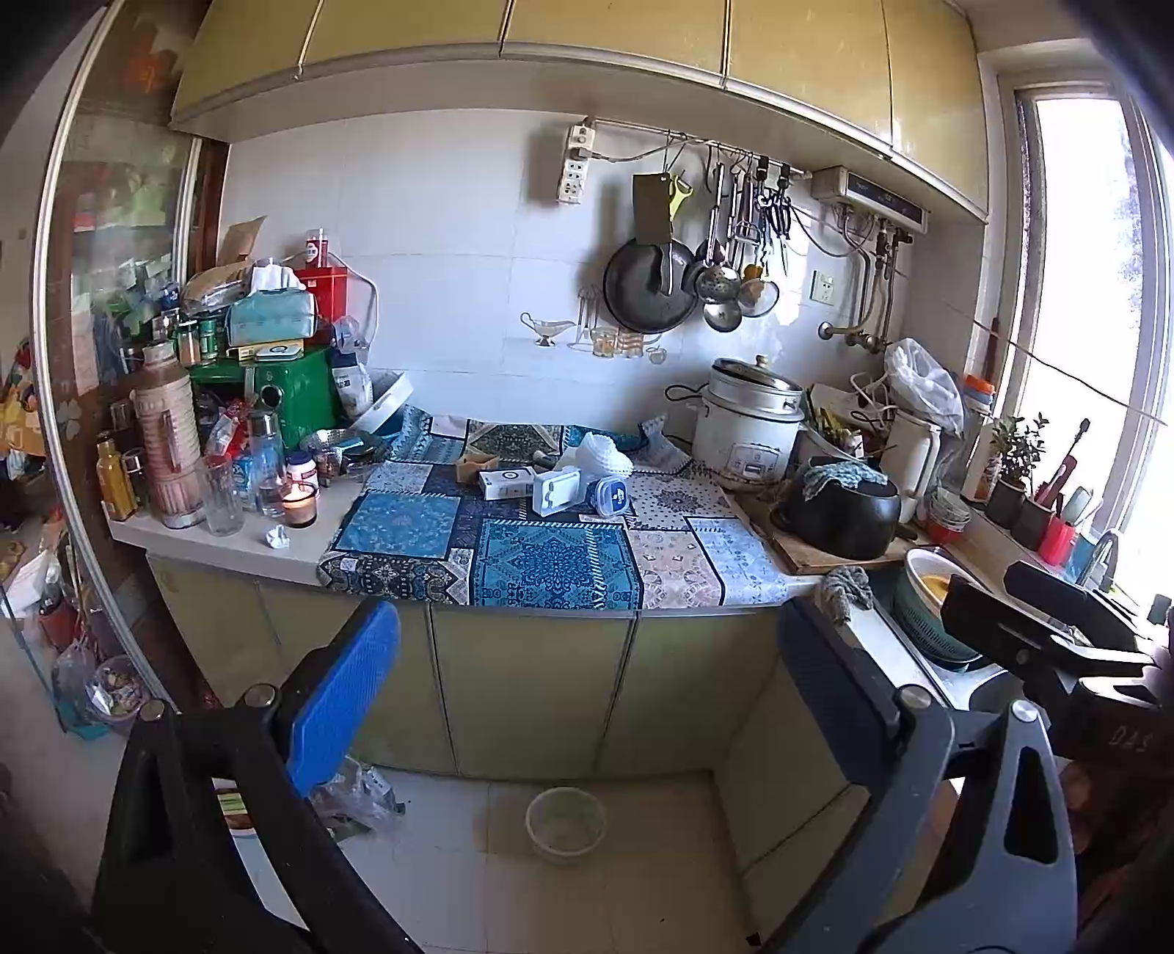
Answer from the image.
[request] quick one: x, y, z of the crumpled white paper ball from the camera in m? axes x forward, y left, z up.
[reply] (0.603, 0.505, -0.105)
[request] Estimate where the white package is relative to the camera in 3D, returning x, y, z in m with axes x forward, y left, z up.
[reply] (0.828, 0.059, -0.038)
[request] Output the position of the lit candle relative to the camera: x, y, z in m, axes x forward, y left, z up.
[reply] (0.656, 0.492, -0.051)
